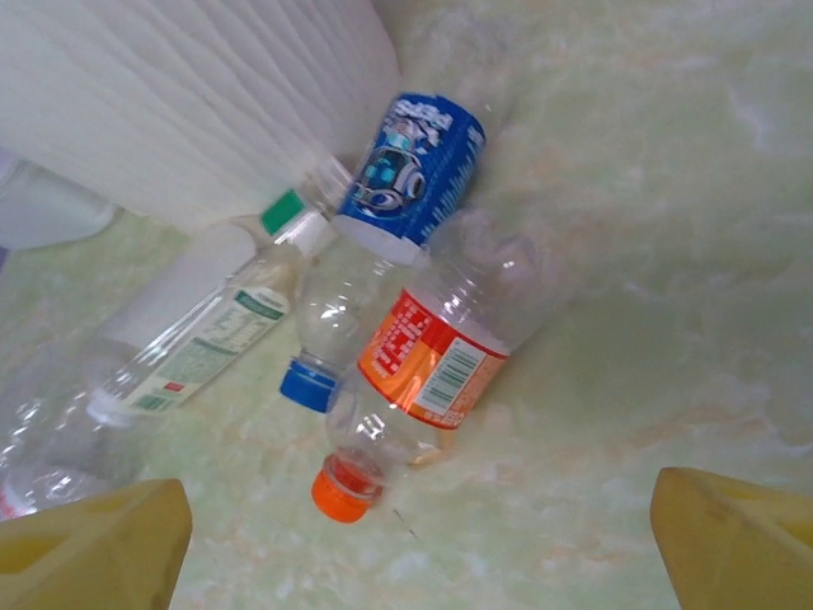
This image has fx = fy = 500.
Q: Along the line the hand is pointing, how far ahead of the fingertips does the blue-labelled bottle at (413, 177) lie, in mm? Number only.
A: 186
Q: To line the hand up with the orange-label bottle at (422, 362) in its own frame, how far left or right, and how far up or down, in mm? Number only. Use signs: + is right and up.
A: (3, -34)
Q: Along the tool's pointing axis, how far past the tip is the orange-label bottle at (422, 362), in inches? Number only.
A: 4.2
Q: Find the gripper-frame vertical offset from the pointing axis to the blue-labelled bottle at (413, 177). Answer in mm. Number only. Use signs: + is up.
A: 26
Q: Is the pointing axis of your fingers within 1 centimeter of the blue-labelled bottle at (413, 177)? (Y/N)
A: N
